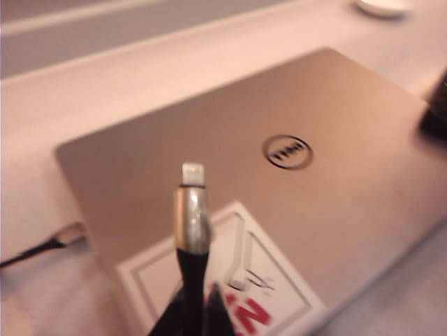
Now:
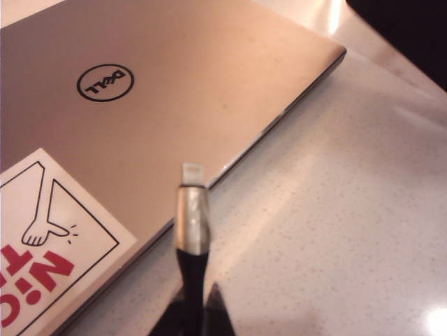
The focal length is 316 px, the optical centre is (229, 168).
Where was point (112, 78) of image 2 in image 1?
[293, 149]
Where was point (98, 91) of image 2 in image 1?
[281, 159]
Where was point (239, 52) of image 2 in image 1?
[408, 142]
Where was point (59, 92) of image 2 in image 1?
[250, 154]
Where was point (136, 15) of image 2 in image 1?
[310, 96]
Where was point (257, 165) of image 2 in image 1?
[425, 257]
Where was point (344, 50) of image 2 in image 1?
out of view
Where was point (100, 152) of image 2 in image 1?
[287, 215]
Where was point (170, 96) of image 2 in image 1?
[346, 175]
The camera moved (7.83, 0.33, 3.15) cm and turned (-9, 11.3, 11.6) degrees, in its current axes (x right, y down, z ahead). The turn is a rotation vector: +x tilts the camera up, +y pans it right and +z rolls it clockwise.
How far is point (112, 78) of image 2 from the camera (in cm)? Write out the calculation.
Same point in image 1: (293, 149)
Lens distortion: small
With the camera's turn undone = (293, 149) rotated by (9, -11.3, -11.6) degrees = (221, 93)
Disparity in x = 221 - 112 = 109 px
Pixels from centre = 221 - 229 = -8 px
Depth = (focal length * move right - pixels from centre * move ahead) / disparity = (316 * 7.83 - (-8) * 3.15) / 109 = (2474.28 - (-25.2)) / 109 = 2499.48 / 109 = 22.9 cm
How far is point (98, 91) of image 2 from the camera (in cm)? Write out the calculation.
Same point in image 1: (281, 159)
Lens distortion: small
With the camera's turn undone = (281, 159) rotated by (9, -11.3, -11.6) degrees = (211, 105)
Disparity in x = 211 - 98 = 113 px
Pixels from centre = 211 - 229 = -18 px
Depth = (focal length * move right - pixels from centre * move ahead) / disparity = (316 * 7.83 - (-18) * 3.15) / 113 = (2474.28 - (-56.7)) / 113 = 2530.98 / 113 = 22.4 cm
